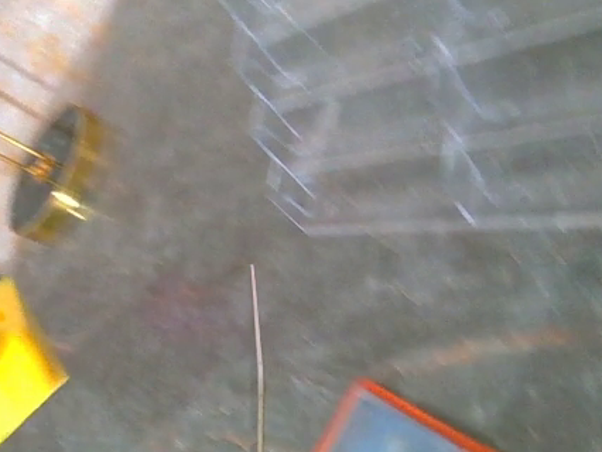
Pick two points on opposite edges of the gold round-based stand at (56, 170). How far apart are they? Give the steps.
Physical size ~ 15.2 cm
Edge pixels: (43, 241), (69, 107)
Size in the image = sqrt((69 - 43)**2 + (241 - 107)**2) = 136 px
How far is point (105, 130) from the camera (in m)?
0.559
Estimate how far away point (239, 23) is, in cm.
43.4
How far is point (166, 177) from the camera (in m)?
0.438
